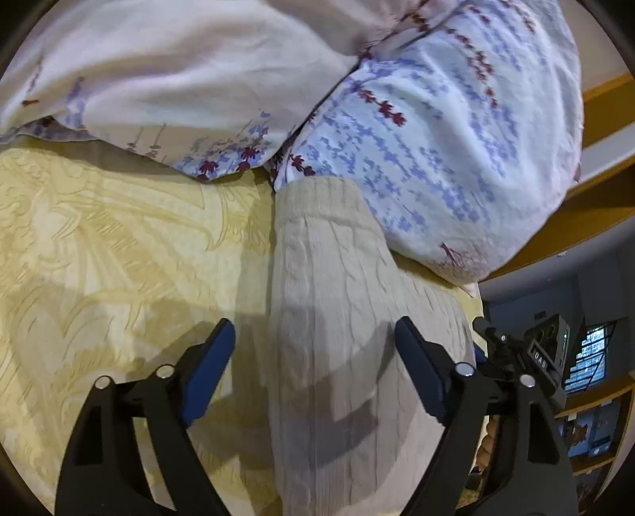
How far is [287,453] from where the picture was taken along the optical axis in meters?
0.082

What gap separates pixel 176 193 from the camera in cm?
12.4

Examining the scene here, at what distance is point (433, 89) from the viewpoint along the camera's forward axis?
0.359 feet

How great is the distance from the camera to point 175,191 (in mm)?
124

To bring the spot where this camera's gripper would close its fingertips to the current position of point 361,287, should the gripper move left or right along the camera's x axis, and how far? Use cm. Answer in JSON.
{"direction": "right", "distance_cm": 2.3}

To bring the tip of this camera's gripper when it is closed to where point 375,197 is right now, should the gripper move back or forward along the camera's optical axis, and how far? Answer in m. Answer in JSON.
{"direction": "forward", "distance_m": 0.027}

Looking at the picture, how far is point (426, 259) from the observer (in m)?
0.231

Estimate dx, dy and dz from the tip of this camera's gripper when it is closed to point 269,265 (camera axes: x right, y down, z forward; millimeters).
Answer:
(-29, -31, 21)

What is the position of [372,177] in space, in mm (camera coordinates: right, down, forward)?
(36, -52, 148)

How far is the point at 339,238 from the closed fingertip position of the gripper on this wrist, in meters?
0.048

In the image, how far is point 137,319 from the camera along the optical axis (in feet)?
0.299

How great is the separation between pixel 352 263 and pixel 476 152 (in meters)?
0.122

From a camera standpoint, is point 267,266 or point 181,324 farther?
point 267,266

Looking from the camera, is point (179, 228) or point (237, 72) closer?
point (237, 72)

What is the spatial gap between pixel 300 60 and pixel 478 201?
6.64 inches

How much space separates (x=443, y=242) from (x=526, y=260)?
1.498 meters

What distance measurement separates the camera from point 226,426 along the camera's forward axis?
0.101 metres

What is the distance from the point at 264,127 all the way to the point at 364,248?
0.296 feet

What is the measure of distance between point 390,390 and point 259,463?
0.285 feet

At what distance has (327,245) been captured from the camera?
5.05 inches

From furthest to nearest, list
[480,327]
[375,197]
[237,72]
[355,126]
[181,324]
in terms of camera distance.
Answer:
1. [480,327]
2. [375,197]
3. [355,126]
4. [181,324]
5. [237,72]

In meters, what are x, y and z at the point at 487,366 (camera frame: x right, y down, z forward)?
(0.213, 0.133, 0.227)

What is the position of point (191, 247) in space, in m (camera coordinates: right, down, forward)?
(-0.069, -0.006, 0.122)

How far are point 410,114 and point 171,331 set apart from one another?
0.180 m

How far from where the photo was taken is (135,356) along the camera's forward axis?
8.5 centimetres

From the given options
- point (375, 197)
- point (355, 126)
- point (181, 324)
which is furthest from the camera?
point (375, 197)

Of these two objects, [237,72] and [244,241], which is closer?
[237,72]
